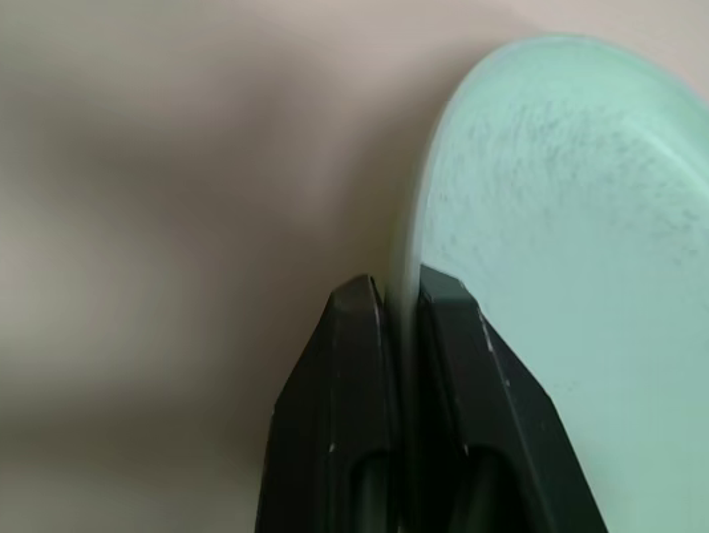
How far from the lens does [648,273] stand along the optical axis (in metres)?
0.160

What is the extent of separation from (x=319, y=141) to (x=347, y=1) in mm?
42

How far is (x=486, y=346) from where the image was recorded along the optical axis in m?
0.072

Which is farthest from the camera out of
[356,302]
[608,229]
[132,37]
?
[608,229]

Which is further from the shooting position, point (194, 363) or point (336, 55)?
point (336, 55)

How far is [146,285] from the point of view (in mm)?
95

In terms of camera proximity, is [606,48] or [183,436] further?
[606,48]

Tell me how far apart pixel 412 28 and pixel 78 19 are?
8.6 cm

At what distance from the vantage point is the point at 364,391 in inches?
2.54

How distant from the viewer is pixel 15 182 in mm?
90

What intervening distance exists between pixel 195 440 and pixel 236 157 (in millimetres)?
57

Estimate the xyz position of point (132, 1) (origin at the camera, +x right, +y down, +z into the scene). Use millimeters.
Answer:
(-47, -56, 108)

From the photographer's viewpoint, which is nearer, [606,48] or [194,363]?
[194,363]

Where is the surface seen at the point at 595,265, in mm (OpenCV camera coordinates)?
(67, 0, 147)

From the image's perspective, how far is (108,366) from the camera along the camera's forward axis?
0.089 m

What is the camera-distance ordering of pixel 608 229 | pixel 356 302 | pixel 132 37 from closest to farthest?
pixel 356 302, pixel 132 37, pixel 608 229

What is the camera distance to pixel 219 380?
95mm

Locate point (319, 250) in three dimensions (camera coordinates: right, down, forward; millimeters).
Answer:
(-8, -3, 113)

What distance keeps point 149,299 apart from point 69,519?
0.037m

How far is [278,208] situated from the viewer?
4.39 inches

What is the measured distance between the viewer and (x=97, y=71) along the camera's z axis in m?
0.101

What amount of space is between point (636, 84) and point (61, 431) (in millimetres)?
178
